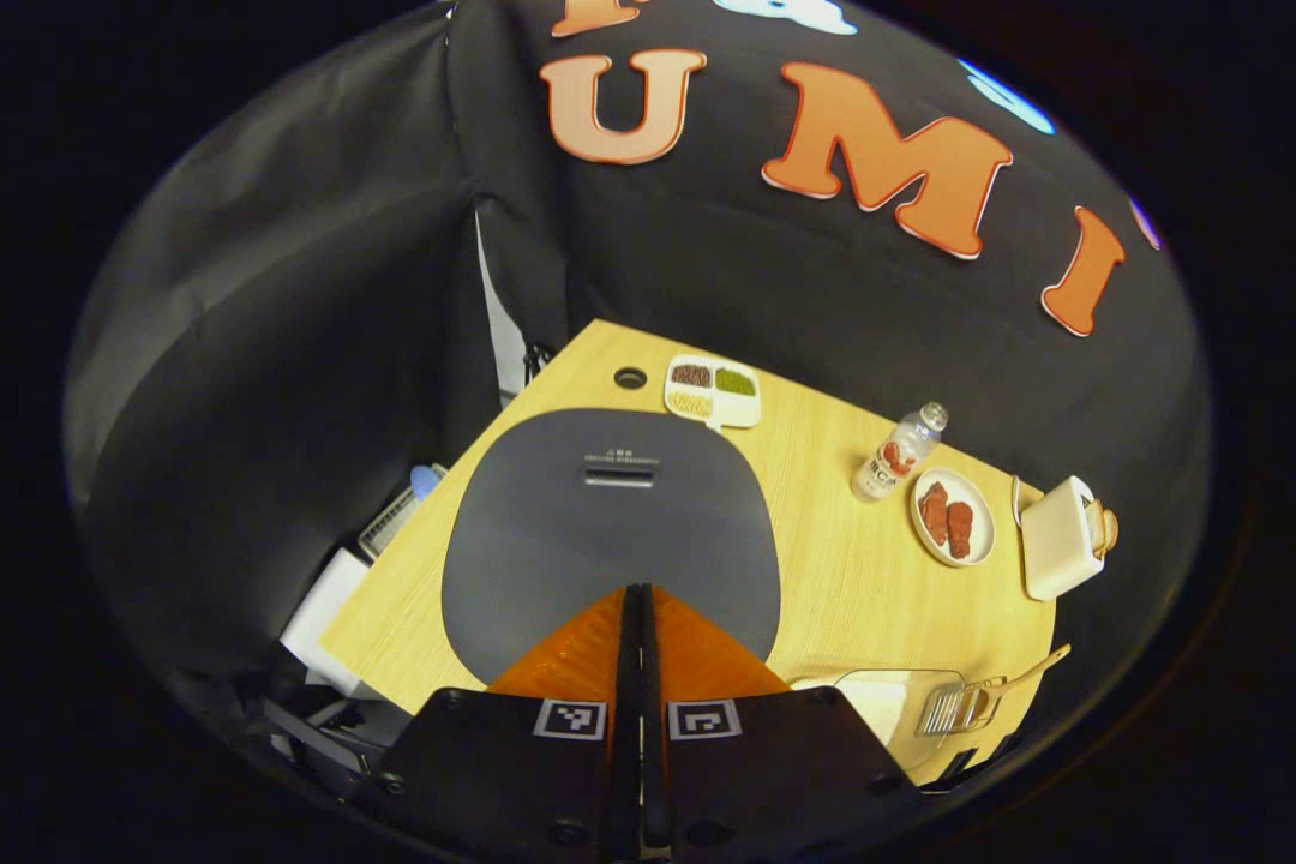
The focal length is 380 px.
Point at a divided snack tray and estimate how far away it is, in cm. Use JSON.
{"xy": [709, 385], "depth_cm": 64.6}
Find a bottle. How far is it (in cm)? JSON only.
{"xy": [901, 454], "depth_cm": 41.8}
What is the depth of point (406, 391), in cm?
89.3
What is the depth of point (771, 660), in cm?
34.6
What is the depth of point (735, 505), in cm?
22.8
